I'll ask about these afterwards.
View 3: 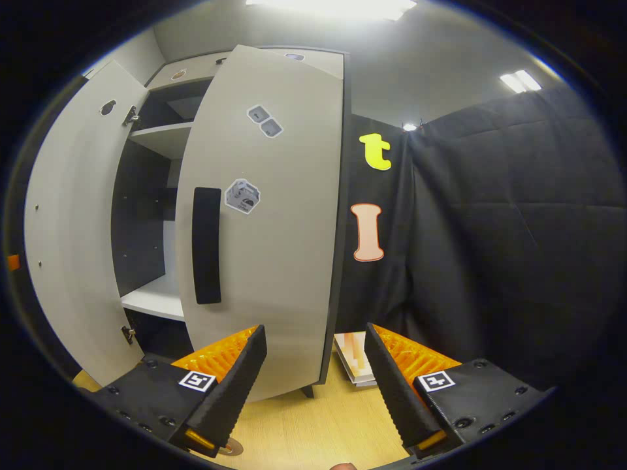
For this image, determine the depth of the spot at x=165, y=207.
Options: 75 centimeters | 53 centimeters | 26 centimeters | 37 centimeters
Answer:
53 centimeters
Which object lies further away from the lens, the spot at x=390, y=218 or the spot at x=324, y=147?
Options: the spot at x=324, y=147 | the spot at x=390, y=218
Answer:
the spot at x=390, y=218
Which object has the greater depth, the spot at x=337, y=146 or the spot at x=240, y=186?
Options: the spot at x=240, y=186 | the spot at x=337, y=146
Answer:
the spot at x=337, y=146
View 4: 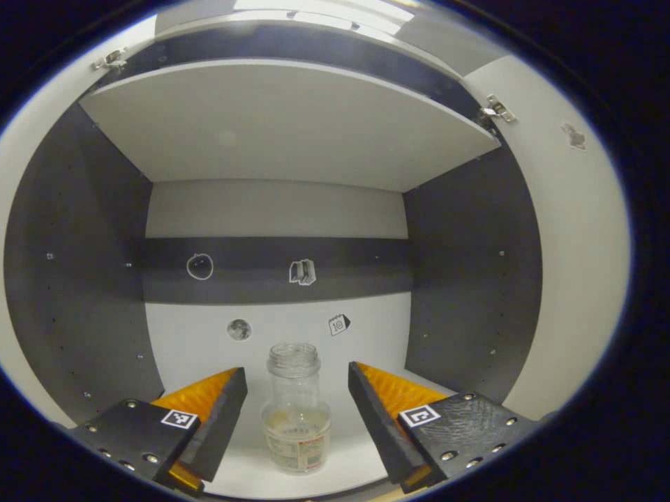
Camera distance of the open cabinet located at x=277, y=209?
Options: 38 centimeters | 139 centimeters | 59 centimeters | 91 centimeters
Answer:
38 centimeters
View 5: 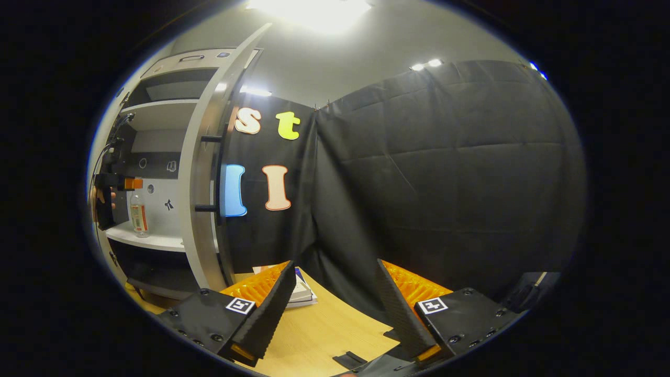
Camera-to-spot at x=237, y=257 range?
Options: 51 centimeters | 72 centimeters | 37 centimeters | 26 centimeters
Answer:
72 centimeters
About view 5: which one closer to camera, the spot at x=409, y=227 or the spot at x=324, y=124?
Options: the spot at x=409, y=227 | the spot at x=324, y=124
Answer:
the spot at x=409, y=227
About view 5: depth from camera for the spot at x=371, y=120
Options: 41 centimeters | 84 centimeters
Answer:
84 centimeters
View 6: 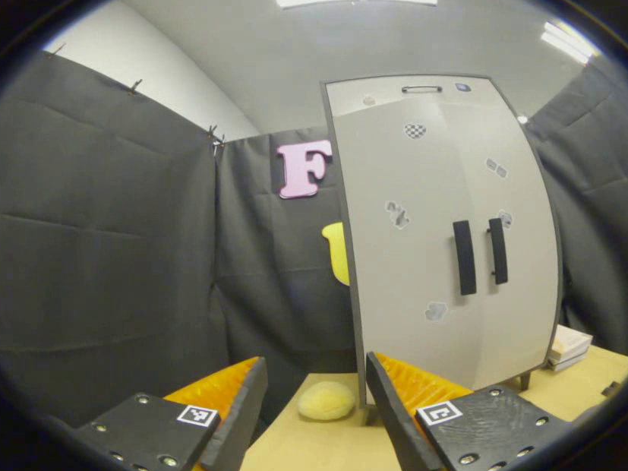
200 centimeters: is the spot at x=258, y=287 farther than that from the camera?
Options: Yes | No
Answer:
No
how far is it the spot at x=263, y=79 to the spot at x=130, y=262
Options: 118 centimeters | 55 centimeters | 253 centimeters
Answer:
253 centimeters
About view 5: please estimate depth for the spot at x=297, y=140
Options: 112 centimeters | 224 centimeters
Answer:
112 centimeters
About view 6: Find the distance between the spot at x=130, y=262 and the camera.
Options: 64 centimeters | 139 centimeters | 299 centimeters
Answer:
64 centimeters
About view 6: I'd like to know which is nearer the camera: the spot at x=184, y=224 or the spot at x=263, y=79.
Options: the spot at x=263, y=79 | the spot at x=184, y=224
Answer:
the spot at x=184, y=224
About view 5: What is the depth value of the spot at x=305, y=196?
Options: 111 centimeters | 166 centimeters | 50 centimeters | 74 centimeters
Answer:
111 centimeters
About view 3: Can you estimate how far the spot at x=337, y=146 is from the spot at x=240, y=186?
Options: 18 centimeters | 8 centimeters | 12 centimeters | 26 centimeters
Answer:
18 centimeters
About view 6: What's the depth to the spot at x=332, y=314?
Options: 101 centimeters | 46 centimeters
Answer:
101 centimeters
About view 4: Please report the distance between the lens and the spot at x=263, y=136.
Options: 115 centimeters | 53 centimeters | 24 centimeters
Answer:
24 centimeters
